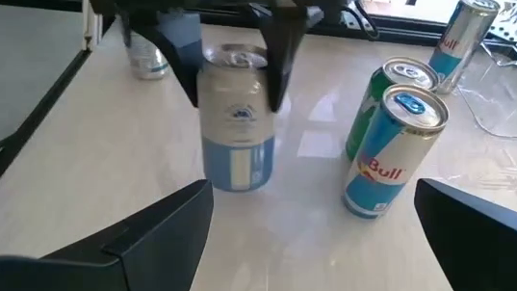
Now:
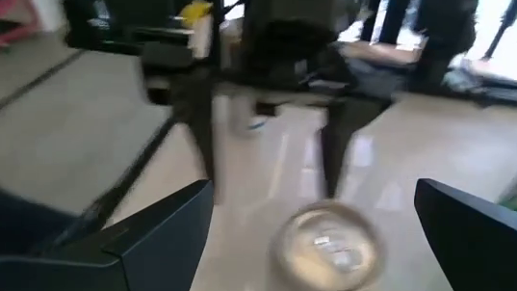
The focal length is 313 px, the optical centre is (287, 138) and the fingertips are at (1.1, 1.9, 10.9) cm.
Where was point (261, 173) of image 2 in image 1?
[170, 116]
